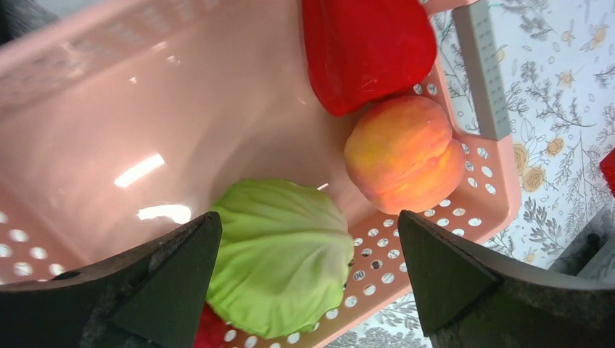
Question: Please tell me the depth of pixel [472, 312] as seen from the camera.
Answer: ~0.081 meters

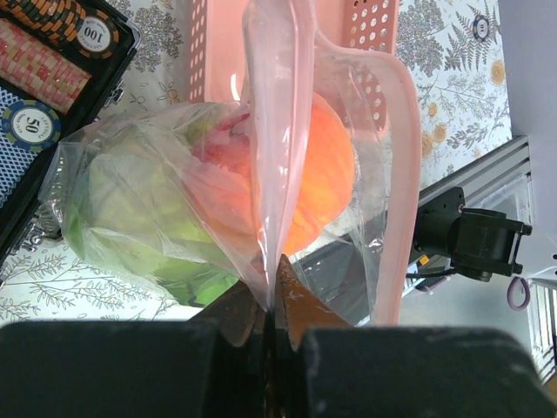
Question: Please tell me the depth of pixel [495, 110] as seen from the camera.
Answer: ~0.642 meters

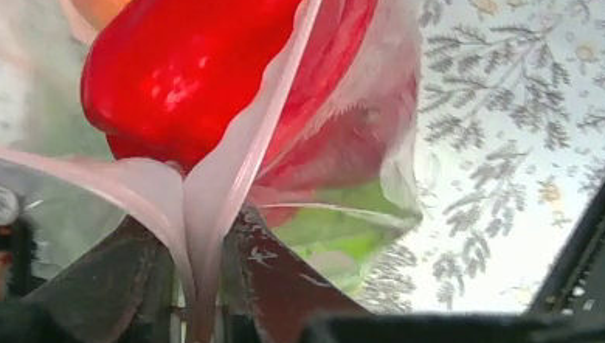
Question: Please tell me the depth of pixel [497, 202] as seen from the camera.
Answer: ~0.420 meters

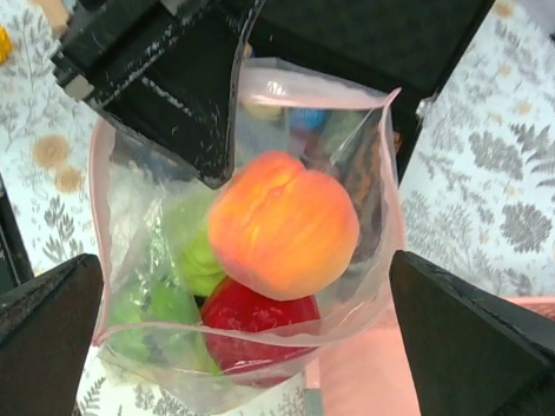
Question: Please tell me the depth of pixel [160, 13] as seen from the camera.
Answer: ~0.179 meters

